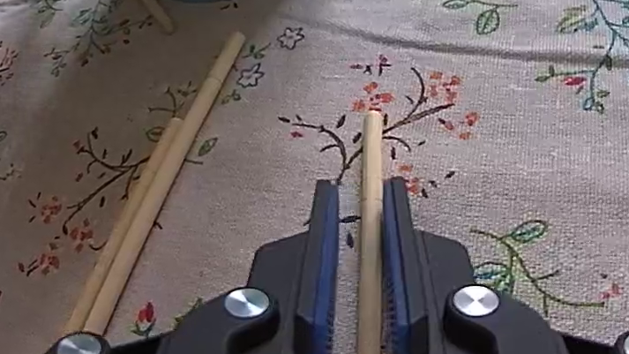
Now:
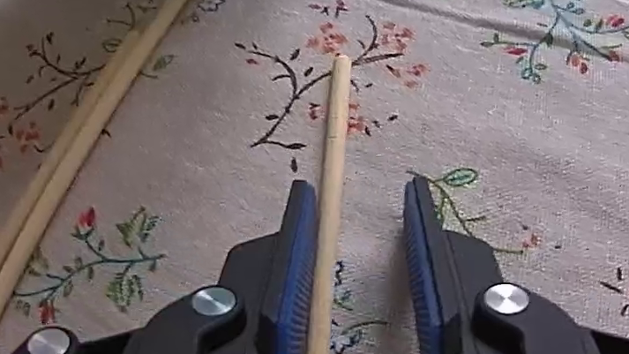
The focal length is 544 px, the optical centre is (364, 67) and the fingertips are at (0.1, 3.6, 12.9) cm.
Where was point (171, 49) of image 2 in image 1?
[214, 132]
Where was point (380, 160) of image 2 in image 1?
[440, 222]
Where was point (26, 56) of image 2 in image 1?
[73, 153]
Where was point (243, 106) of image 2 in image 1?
[292, 182]
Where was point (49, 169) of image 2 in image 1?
[105, 265]
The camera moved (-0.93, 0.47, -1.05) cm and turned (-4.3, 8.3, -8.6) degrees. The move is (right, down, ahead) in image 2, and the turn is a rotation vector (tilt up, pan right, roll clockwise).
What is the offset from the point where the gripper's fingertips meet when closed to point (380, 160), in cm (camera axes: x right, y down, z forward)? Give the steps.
Same point in image 1: (440, 222)
Lens distortion: small
With the camera's turn undone = (440, 222) rotated by (4.3, -8.3, 8.6) degrees = (340, 181)
Shift in x = 340 - 380 = -40 px
Pixels from centre = 340 - 364 = -24 px
Depth = (focal length × move right - pixels from centre × move ahead) / shift = (544 × (-0.93) - (-24) × (-1.05)) / (-40) = (-505.92 - 25.2) / (-40) = -531.12 / (-40) = 13.3 cm
Right of the camera = (x - centre x) × depth / focal length = (380 - 364) × 13.3 / 544 = 0.4 cm
Down from the camera = (y - centre y) × depth / focal length = (160 - 67) × 13.3 / 544 = 2.3 cm
Offset = (right, down, depth) - fingertips = (0.4, 2.3, 13.3) - (0.1, 3.6, 12.9) = (0.3, -1.3, 0.4) cm
Between the fingers? maybe
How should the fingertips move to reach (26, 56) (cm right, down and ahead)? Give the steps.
Same point in image 1: (73, 153)
Lens distortion: too large to triangulate
Depth by eye ≈ 16.6 cm
Right of the camera ≈ -12.0 cm
Down from the camera ≈ -0.4 cm
Offset = (right, down, depth) - fingertips = (-12.0, -0.4, 16.6) - (0.1, 3.6, 12.9) = (-12.1, -4.0, 3.7) cm
Between the fingers? no
